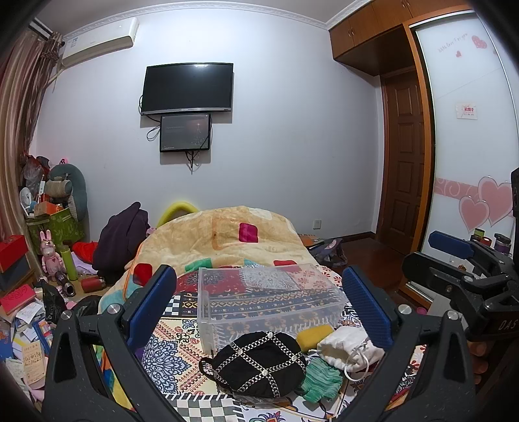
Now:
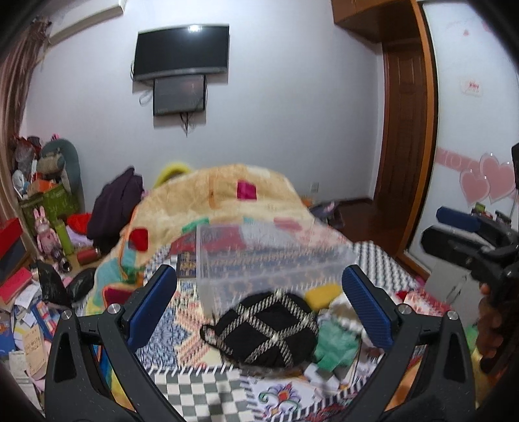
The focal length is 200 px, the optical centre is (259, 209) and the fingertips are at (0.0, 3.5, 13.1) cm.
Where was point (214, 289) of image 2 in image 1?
[213, 328]
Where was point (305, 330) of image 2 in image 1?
[294, 366]
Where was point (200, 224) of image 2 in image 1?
[202, 266]
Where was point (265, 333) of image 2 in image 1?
[257, 367]
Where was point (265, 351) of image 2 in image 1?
[255, 382]
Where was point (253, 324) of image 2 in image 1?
[246, 359]
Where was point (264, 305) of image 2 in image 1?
[257, 343]
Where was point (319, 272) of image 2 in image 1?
[314, 313]
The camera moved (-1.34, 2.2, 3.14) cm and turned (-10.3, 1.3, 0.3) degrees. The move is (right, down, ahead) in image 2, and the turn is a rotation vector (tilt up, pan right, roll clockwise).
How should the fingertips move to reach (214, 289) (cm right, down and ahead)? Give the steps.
Same point in image 1: (213, 328)
Lens distortion: too large to triangulate
Estimated depth ≈ 24.0 cm
Right of the camera ≈ -5.9 cm
Down from the camera ≈ 10.3 cm
Offset = (right, down, depth) - fingertips = (-5.9, 10.3, 24.0) - (0.0, 3.5, 13.1) = (-5.9, 6.8, 10.9) cm
Between the fingers? no
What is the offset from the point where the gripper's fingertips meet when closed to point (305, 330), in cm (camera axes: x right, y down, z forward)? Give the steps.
Same point in image 1: (294, 366)
Lens distortion: too large to triangulate
Estimated depth ≈ 19.4 cm
Right of the camera ≈ 5.3 cm
Down from the camera ≈ 13.9 cm
Offset = (right, down, depth) - fingertips = (5.3, 13.9, 19.4) - (0.0, 3.5, 13.1) = (5.3, 10.4, 6.3) cm
Between the fingers? no
